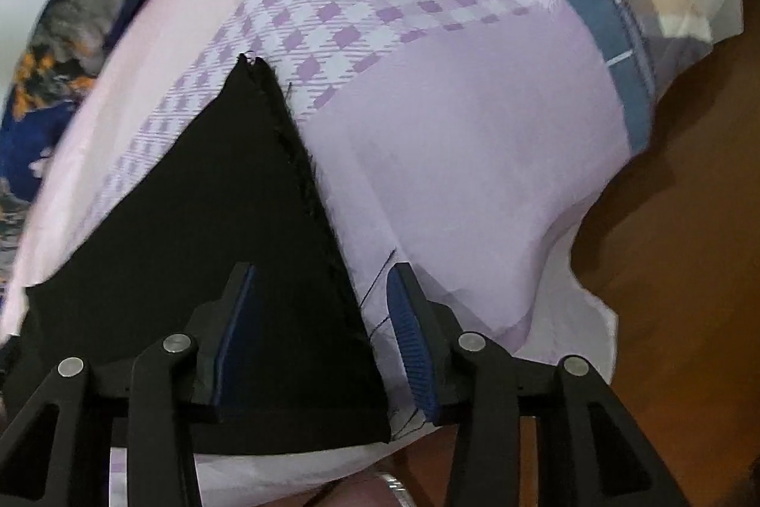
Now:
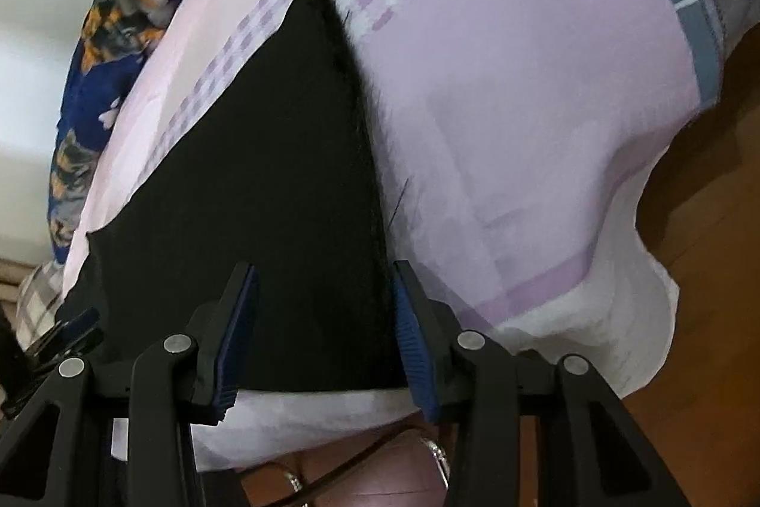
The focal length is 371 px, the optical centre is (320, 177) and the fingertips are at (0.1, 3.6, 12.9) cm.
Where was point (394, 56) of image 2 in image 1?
[336, 137]
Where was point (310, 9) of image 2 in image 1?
[251, 80]
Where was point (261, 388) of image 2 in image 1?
[230, 453]
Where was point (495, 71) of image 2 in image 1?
[437, 154]
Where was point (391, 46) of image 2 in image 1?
[333, 126]
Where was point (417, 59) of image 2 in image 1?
[359, 141]
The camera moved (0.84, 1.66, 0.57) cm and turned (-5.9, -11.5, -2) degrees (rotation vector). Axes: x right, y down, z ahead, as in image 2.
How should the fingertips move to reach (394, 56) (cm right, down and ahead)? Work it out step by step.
Same point in image 1: (336, 137)
Lens distortion: too large to triangulate
Depth ≈ 14.2 cm
Right of the camera ≈ 3.0 cm
Down from the camera ≈ -4.9 cm
Offset = (right, down, depth) - fingertips = (3.0, -4.9, 14.2) - (0.1, 3.6, 12.9) = (2.9, -8.5, 1.3) cm
If I closed now, would that point be between the fingertips? no
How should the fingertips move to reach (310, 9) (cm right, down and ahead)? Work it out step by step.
Same point in image 1: (251, 80)
Lens distortion: too large to triangulate
Depth ≈ 17.8 cm
Right of the camera ≈ -0.5 cm
Down from the camera ≈ -8.7 cm
Offset = (right, down, depth) - fingertips = (-0.5, -8.7, 17.8) - (0.1, 3.6, 12.9) = (-0.6, -12.3, 4.9) cm
If I closed now, would that point be between the fingertips? no
